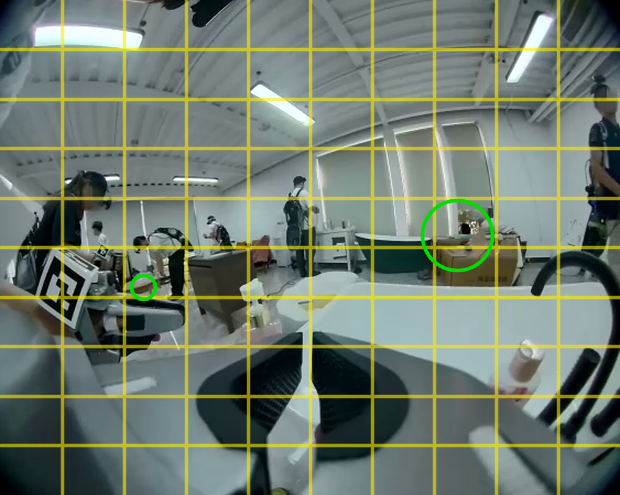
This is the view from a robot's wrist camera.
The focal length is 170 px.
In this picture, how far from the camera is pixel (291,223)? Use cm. 262 centimetres
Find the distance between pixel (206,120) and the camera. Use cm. 191 centimetres
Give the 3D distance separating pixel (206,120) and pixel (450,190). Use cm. 396 centimetres
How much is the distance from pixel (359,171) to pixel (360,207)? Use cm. 71 centimetres
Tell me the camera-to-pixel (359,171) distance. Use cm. 298 centimetres
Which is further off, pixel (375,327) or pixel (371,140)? Pixel (371,140)
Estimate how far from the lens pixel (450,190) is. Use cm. 217 centimetres
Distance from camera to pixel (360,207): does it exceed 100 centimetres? Yes
